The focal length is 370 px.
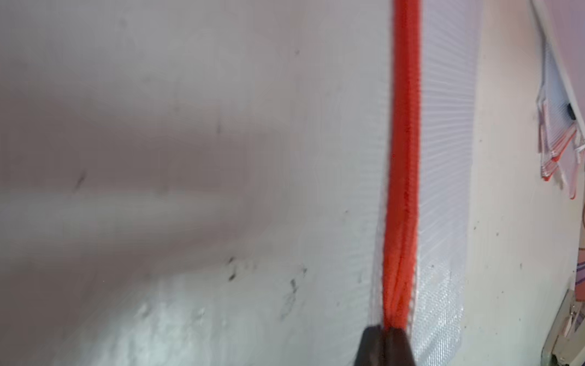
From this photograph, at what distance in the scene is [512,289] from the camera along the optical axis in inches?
12.28

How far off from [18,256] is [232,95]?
0.181ft

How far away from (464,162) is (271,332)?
148mm

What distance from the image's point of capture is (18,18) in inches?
3.17

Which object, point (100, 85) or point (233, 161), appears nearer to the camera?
point (100, 85)

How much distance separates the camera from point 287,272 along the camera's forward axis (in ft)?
0.449

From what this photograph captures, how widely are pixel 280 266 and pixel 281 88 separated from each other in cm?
5.7

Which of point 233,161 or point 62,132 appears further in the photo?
point 233,161

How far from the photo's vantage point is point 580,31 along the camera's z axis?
0.376m

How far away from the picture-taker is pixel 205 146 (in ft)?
0.356

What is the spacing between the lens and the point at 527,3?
25.5cm

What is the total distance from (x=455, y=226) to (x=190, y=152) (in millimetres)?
174

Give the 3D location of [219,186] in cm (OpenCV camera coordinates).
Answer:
(-1.9, 0.0, 11.4)

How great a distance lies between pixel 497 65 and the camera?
22.8 centimetres

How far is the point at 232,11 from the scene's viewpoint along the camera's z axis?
4.09 inches

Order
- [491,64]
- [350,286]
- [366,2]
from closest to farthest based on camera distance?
1. [366,2]
2. [350,286]
3. [491,64]

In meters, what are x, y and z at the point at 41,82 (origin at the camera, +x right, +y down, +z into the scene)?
(-0.048, -0.019, 0.085)

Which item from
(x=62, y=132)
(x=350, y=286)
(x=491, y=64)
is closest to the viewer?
(x=62, y=132)

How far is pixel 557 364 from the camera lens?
41.8 cm

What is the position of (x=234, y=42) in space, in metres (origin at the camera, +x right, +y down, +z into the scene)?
(-0.015, -0.037, 0.106)

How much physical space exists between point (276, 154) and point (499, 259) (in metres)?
0.246

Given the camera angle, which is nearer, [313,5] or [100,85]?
[100,85]
